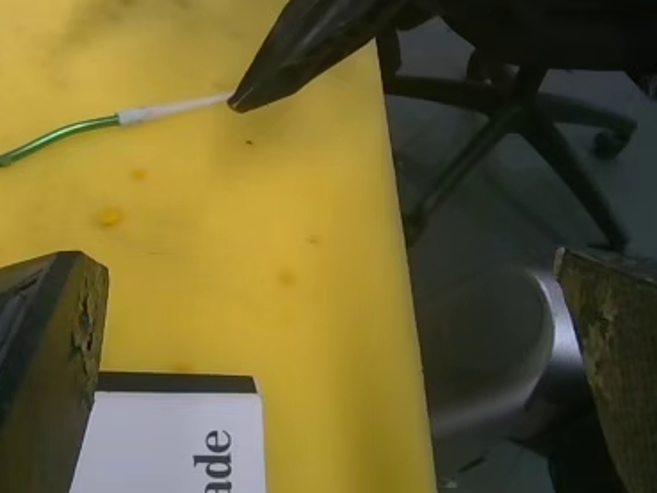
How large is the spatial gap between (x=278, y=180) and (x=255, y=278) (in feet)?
0.13

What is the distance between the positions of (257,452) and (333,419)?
0.03m

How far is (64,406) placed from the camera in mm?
78

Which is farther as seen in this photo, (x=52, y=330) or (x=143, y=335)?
(x=143, y=335)

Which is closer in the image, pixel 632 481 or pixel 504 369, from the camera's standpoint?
pixel 632 481

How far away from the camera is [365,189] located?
0.22 metres

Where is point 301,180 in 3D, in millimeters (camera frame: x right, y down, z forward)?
(-8, -20, 219)

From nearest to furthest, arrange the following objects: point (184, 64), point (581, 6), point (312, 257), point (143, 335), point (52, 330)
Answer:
point (52, 330) → point (143, 335) → point (312, 257) → point (184, 64) → point (581, 6)

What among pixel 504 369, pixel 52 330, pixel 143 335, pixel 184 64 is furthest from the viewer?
pixel 504 369

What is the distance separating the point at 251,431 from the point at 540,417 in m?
0.23

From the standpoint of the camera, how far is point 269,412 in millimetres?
168

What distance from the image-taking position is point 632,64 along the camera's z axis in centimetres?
99.1

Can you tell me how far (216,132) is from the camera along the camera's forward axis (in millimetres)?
225

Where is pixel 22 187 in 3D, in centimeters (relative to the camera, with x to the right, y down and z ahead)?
(-8.8, -1.7, 19.5)

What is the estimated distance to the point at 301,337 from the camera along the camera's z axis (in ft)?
0.60

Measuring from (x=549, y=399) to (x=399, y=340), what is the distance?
18.6cm

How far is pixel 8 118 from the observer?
0.21 meters

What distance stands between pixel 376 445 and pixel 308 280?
49 millimetres

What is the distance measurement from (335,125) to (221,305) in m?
0.08

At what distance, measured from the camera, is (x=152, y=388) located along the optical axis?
158 millimetres

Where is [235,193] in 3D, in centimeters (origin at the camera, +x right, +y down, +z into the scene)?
(-2.8, -1.6, 21.0)

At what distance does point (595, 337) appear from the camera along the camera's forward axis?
3.79 inches

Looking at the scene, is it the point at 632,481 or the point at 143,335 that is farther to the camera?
the point at 143,335
